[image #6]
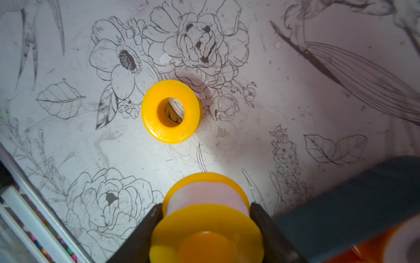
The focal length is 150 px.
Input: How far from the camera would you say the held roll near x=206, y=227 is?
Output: Approx. 6 cm
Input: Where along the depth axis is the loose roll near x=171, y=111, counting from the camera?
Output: Approx. 17 cm
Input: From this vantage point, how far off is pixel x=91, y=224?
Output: Approx. 19 cm
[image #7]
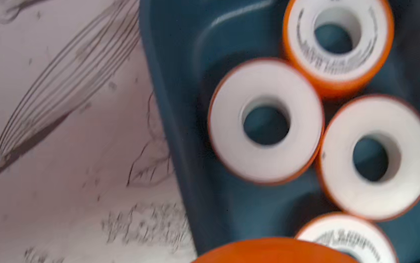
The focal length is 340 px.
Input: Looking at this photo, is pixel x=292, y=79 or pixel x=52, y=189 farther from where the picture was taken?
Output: Pixel x=52, y=189
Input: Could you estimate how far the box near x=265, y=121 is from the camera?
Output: Approx. 23 cm
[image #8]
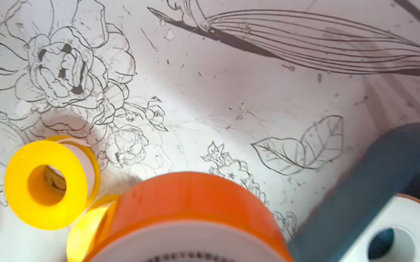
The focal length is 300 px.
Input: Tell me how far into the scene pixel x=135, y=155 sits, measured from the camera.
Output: Approx. 22 cm
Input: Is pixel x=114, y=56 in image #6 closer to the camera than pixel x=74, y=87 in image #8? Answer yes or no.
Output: Yes
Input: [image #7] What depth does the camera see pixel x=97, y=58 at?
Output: Approx. 26 cm
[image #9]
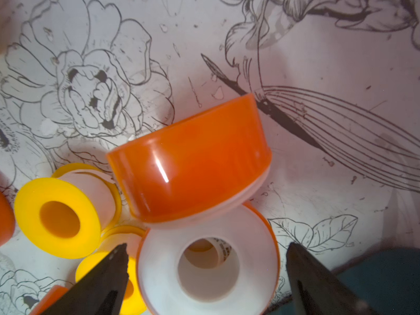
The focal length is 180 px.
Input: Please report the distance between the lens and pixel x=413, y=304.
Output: Approx. 11 cm
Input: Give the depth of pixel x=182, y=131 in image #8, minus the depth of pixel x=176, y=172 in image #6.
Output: 4 cm
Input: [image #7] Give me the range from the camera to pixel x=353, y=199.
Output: Approx. 19 cm
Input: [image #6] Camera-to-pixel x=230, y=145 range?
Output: Approx. 17 cm
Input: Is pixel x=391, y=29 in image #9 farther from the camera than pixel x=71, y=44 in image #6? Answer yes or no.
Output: No
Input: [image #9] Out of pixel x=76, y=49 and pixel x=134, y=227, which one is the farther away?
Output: Pixel x=134, y=227
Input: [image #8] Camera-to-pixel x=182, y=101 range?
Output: Approx. 22 cm
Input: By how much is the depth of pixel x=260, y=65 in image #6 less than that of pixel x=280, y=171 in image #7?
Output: 4 cm
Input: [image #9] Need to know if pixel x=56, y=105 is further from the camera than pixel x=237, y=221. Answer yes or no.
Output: Yes
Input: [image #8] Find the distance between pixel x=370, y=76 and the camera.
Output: Approx. 22 cm
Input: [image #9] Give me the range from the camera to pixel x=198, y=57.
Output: Approx. 11 cm
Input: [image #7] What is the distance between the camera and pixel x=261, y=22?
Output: Approx. 24 cm
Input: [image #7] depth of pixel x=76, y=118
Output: Approx. 25 cm
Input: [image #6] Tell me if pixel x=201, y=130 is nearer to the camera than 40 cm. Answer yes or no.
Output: Yes
